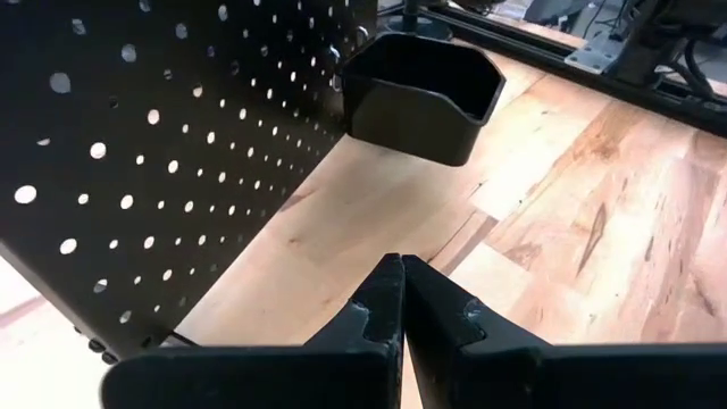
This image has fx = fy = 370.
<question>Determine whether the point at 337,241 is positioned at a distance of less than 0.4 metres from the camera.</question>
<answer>yes</answer>
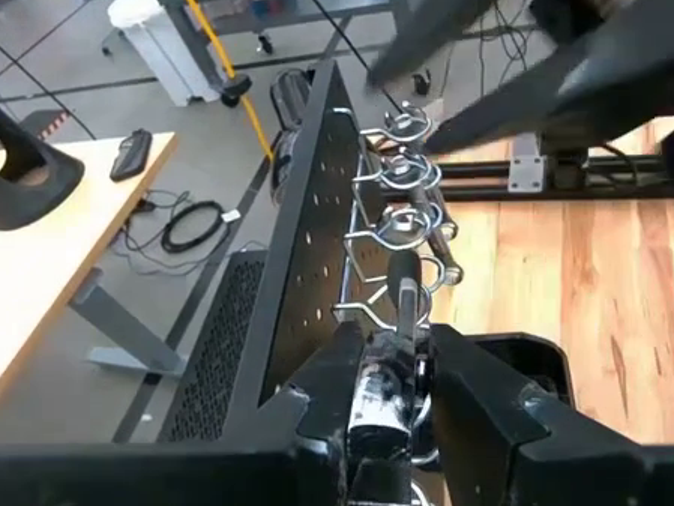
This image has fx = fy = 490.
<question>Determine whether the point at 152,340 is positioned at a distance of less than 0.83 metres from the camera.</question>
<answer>no</answer>
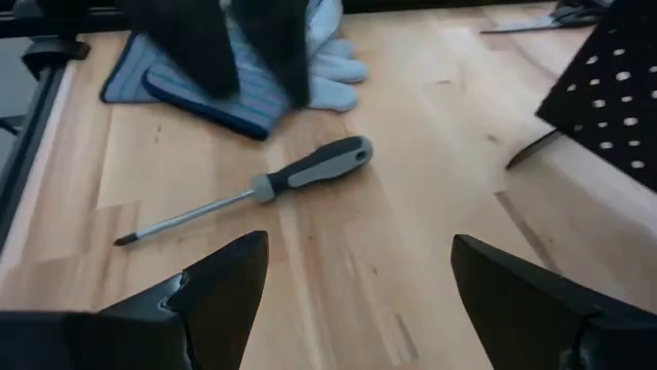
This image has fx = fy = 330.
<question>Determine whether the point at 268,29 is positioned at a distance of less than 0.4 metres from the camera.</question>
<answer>yes</answer>
